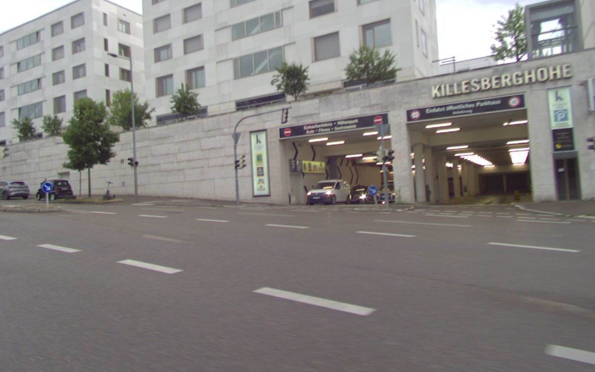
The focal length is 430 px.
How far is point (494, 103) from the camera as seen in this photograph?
2382 centimetres

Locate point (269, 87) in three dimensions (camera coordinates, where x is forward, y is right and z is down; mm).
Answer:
(35253, -2321, -7888)

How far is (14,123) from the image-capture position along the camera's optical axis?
43863mm

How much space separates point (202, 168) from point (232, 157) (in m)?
2.90

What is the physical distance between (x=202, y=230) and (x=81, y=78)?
43273 millimetres

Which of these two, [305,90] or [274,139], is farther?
[305,90]

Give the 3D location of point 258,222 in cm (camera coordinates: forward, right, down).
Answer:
(1327, -122, 109)

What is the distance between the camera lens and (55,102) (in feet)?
159

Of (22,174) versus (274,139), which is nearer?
(274,139)

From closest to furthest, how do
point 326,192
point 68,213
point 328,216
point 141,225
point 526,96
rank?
1. point 141,225
2. point 328,216
3. point 68,213
4. point 526,96
5. point 326,192

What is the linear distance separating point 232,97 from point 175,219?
24.5 m

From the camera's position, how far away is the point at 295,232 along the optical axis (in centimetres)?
1056

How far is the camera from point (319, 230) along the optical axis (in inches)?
437

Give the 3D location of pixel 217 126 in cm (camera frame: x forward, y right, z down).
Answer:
(3178, -607, -436)

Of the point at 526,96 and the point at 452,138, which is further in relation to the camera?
the point at 452,138

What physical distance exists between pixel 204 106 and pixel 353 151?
13.9 m

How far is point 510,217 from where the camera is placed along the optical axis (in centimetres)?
1496

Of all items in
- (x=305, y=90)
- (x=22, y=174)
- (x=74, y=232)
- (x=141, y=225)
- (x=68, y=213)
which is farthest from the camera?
(x=22, y=174)

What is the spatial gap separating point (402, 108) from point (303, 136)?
22.9 feet

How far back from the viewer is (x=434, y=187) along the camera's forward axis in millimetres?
34141

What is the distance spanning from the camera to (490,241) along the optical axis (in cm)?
910

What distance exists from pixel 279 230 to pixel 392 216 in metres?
6.25

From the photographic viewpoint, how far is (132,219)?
13908mm
